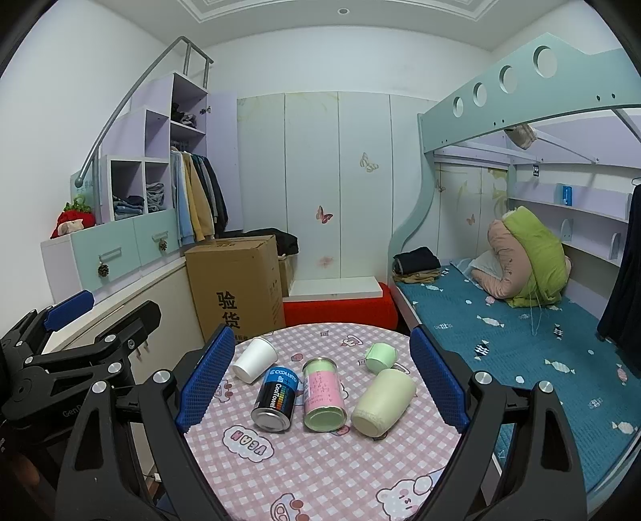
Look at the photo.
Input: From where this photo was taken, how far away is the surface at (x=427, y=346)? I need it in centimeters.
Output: 9.5
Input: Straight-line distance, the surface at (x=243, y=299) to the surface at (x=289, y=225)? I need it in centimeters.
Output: 79.9
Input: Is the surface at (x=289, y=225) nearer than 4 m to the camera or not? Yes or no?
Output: Yes.
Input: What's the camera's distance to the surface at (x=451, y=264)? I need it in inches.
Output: 73.4
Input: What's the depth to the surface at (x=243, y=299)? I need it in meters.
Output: 1.218
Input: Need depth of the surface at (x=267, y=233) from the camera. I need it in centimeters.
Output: 175.3
